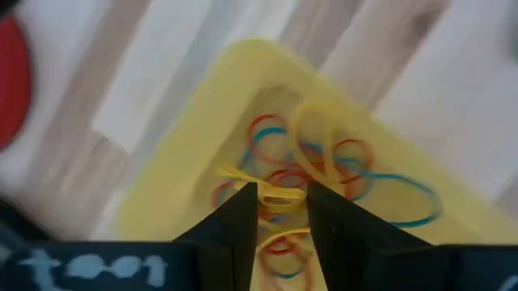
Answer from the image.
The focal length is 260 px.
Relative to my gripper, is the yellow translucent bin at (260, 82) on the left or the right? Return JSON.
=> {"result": "left"}
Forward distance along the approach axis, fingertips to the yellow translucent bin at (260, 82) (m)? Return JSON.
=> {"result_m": 0.088}
